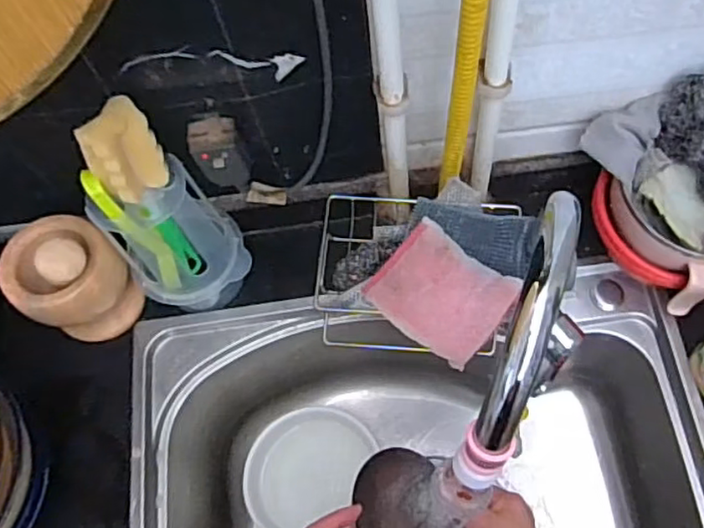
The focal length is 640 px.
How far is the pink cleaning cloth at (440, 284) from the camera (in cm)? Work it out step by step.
Edges: (388, 258), (496, 333)
Real size ≈ 10.9 cm
Apparent size = sqrt((496 - 388)^2 + (333 - 258)^2) = 131 px
Distance = focal length * real size / apparent size = 640 * 10.9 / 131 = 53.3 cm
